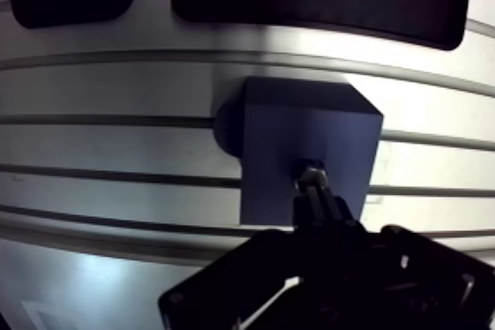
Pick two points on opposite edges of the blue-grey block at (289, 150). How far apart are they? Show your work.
True size ≈ 7.3 cm
Opposite edges: (242, 150), (375, 151)
Apparent size = √((375 − 242)² + (151 − 150)²) = 133 px
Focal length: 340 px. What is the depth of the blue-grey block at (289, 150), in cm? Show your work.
Depth = focal length × true size / apparent size = 340 × 7.3 / 133 = 18.7 cm
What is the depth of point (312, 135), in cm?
17.4
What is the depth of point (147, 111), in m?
0.239
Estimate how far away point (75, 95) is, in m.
0.232
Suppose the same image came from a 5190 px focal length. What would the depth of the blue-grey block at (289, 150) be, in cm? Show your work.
Depth = focal length × true size / apparent size = 5190 × 7.3 / 133 = 284.9 cm
